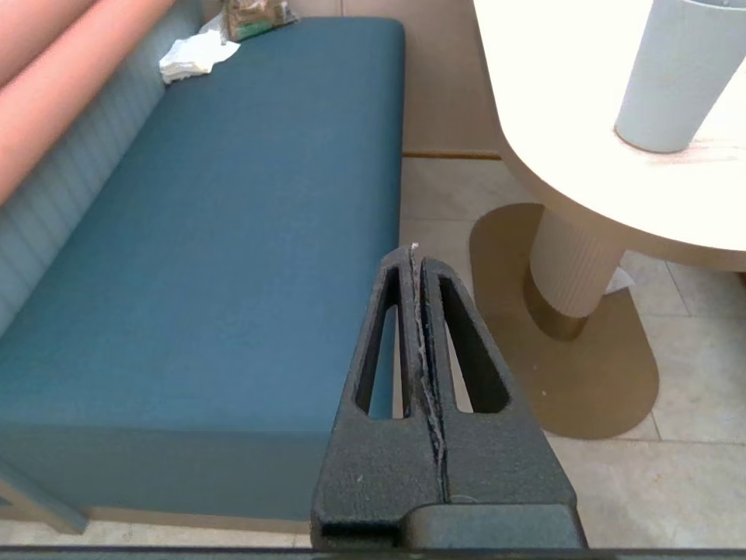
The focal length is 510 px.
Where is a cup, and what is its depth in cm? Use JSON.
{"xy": [702, 32], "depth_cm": 32.9}
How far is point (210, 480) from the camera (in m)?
0.669
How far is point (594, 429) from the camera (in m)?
1.037
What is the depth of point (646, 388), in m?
1.097
